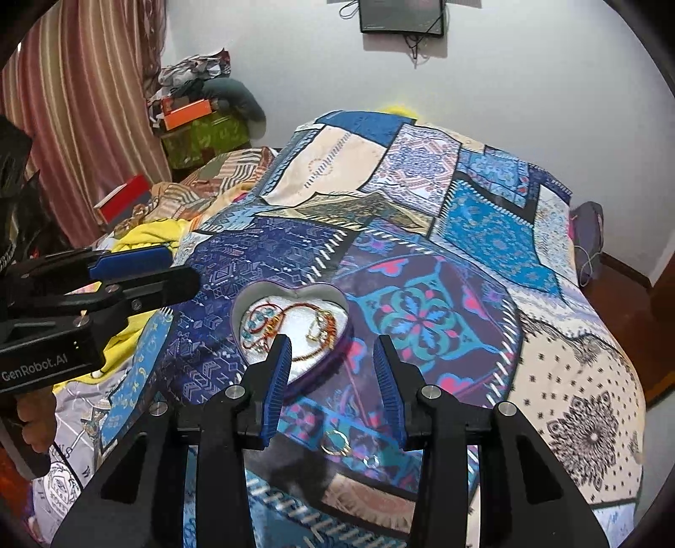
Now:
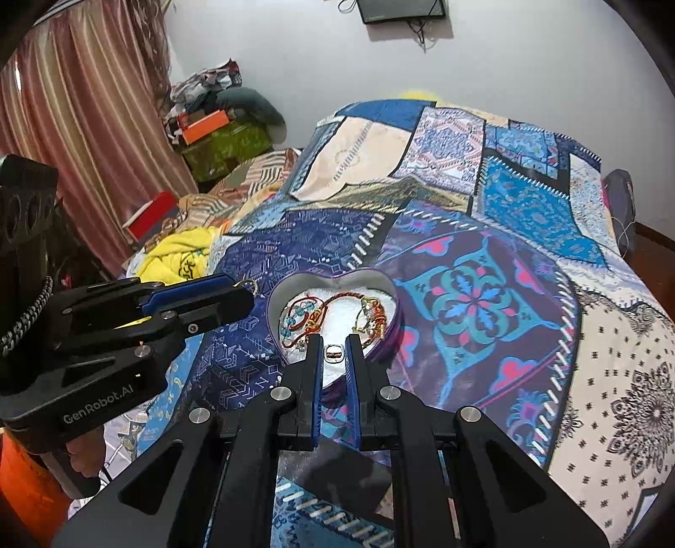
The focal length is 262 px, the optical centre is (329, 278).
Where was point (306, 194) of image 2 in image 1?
[277, 199]
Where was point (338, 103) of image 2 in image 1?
[322, 108]
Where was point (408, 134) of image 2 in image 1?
[383, 149]
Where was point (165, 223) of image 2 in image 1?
[136, 208]
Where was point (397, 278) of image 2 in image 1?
[351, 293]
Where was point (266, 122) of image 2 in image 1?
[248, 116]
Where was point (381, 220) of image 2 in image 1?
[342, 236]
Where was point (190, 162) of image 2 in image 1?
[167, 147]
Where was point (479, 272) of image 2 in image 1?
[428, 295]
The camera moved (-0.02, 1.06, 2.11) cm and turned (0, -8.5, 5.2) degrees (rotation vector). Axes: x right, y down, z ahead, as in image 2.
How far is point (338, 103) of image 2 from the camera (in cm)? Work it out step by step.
Match in image 1: (322, 108)
Lens distortion: too large to triangulate
Depth ≈ 124.5 cm
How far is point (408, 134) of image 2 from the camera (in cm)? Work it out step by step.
Match in image 1: (383, 149)
Lens distortion: too large to triangulate
Depth ≈ 52.3 cm
